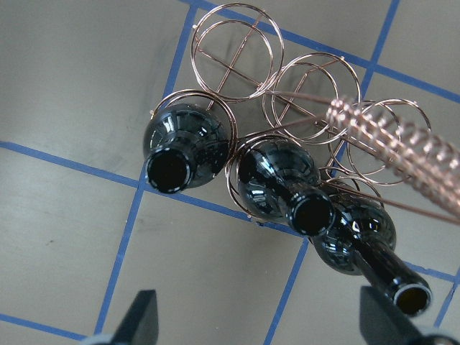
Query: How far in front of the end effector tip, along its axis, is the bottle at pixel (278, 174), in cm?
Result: 9.8 centimeters
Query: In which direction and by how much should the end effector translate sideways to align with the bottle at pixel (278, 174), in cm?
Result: 2.3 centimeters to the right
